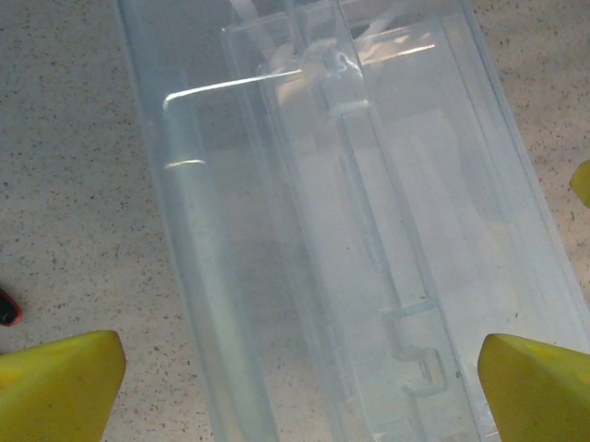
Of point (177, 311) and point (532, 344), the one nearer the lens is point (532, 344).
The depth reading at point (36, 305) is 30 cm.
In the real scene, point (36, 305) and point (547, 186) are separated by 45 cm, point to point.
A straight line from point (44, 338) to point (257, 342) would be 18 cm long.
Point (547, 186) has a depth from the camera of 31 cm.
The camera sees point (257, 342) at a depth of 30 cm.
